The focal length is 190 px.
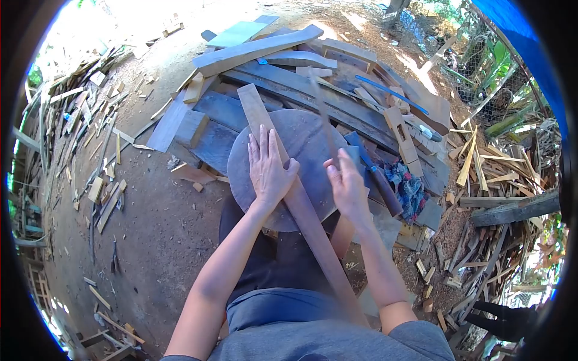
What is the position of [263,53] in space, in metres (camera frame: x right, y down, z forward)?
(-0.096, -0.442, 0.524)

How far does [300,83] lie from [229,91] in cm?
23.4

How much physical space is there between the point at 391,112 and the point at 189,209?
3.908 feet

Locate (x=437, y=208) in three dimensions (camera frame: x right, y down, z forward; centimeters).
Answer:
(47.3, 8.8, 45.3)

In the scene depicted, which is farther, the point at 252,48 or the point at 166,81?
the point at 166,81

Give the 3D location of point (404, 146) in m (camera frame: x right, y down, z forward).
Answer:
(0.323, -0.099, 0.447)

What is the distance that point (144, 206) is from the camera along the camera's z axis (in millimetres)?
1038

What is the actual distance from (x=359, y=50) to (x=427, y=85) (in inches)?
65.52

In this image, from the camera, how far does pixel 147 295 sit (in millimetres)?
853

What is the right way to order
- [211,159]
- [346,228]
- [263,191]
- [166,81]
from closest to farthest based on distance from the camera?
[263,191] → [346,228] → [211,159] → [166,81]

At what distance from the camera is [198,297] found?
0.21m

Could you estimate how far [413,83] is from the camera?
1.810ft

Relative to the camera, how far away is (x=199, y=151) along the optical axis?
46.3cm

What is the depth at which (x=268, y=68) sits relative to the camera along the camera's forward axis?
52.1cm

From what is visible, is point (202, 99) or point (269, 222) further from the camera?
point (202, 99)

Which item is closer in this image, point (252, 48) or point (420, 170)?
point (420, 170)

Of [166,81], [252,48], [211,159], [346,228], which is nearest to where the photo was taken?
[346,228]

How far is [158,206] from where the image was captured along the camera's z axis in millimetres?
1054

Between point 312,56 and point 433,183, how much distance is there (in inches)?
23.73

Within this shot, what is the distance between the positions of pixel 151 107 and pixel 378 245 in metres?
1.92

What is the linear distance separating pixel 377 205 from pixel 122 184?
1.65m

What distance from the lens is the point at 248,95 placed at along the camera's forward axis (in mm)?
432

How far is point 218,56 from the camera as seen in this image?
468 mm
